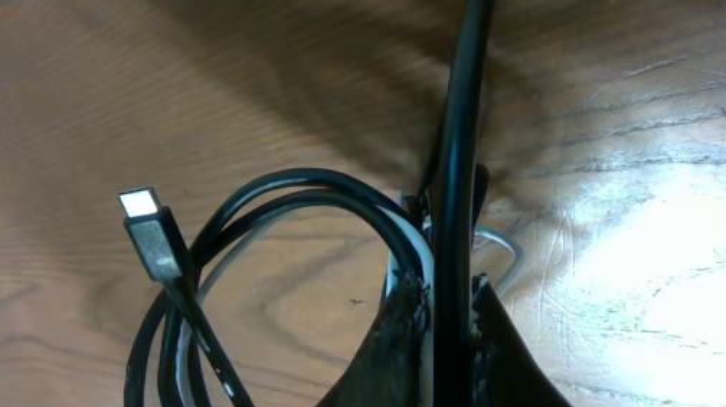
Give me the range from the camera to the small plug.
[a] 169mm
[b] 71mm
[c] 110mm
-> c
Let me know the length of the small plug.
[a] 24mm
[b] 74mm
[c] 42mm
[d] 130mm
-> a
